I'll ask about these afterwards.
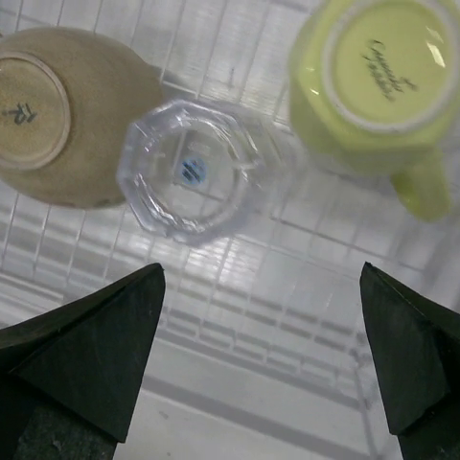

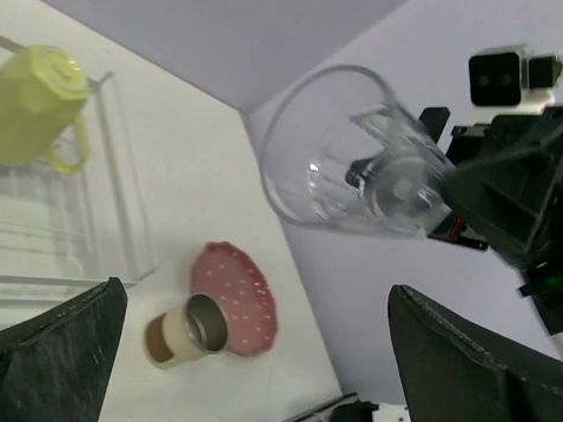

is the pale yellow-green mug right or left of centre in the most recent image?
Left.
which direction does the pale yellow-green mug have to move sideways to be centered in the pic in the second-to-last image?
Left.
